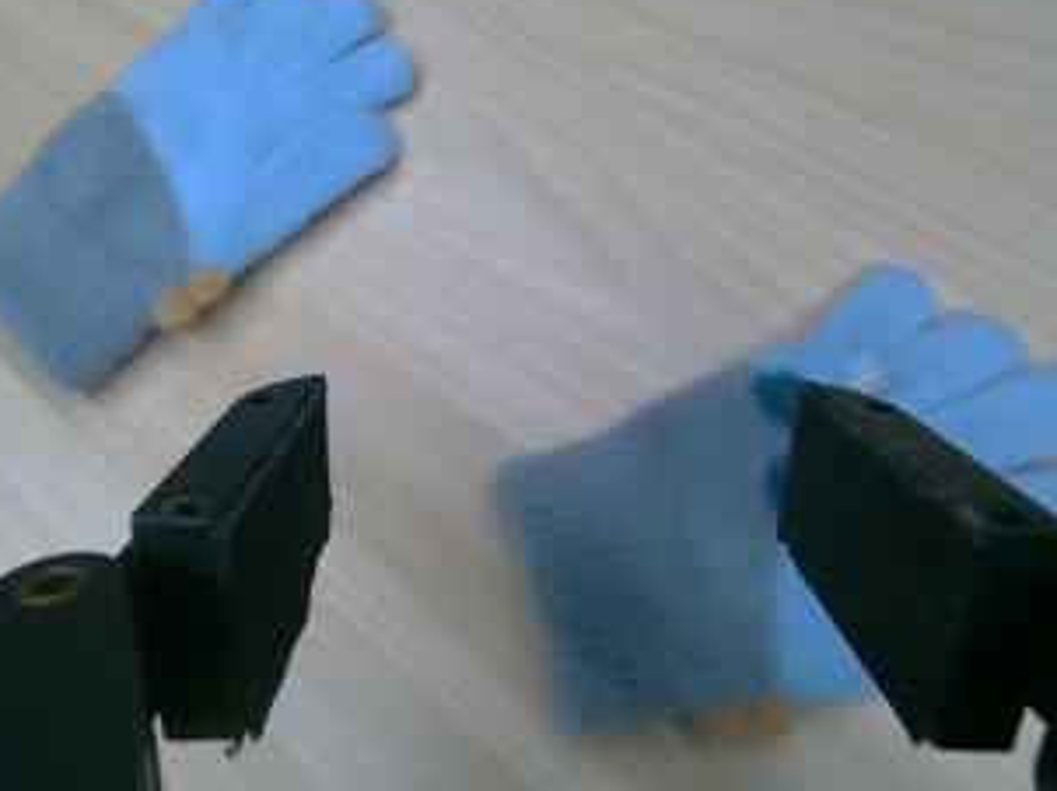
[request] If the camera swivels sideways, in which direction, left or right, does the grey cuff seen at <68, 257> get centred before it is lost?
[reply] Left
[request] Does nudging the grey cuff seen at <68, 257> toward the right edge of the picture mean closing in on the light blue knitted glove seen at <232, 134> sideways?
[reply] Yes
